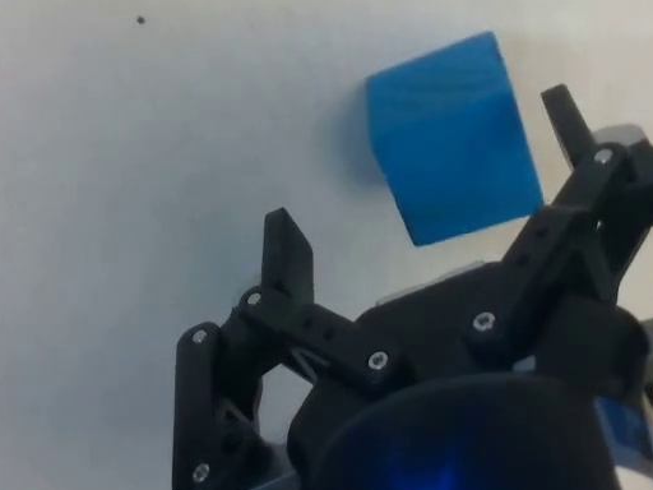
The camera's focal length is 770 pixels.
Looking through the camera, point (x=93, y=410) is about 0.411 meters away.
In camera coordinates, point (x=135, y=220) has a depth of 0.342 meters.
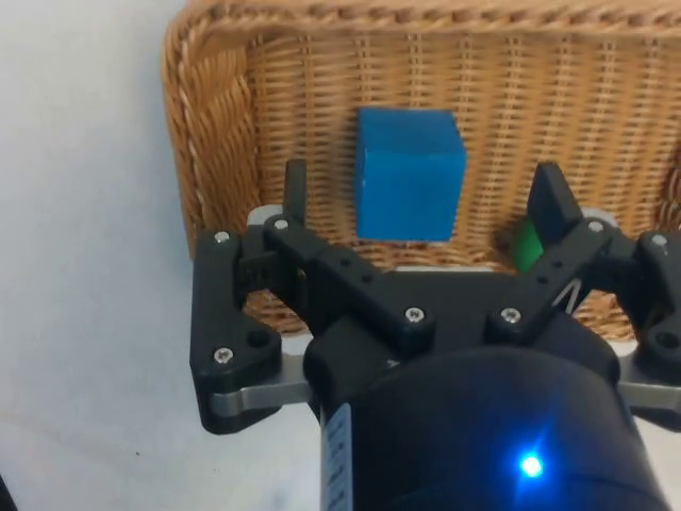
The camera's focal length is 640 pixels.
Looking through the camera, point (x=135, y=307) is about 0.444 meters away.
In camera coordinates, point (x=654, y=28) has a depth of 0.271 meters.
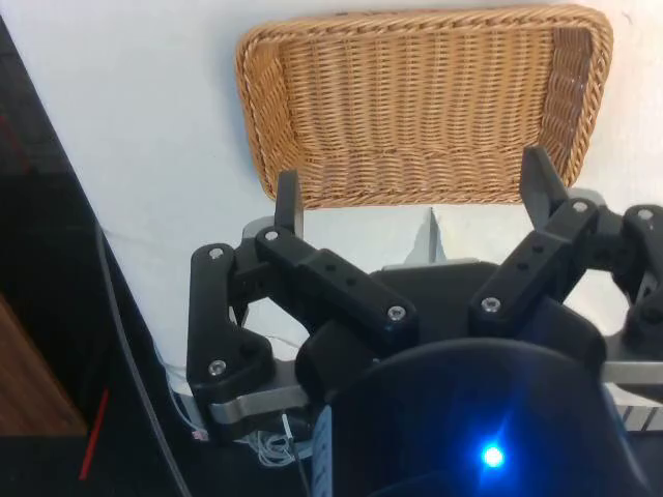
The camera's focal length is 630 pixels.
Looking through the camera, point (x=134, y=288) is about 0.799 meters away.
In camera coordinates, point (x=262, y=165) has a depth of 0.578 meters.
